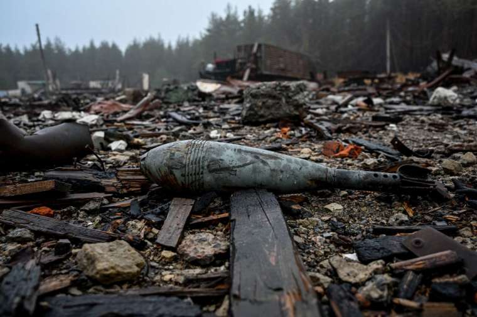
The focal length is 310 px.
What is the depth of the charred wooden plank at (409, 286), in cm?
44.7
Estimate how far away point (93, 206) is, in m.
0.724
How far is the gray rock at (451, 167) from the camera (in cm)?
88.7
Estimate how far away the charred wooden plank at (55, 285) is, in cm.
45.8
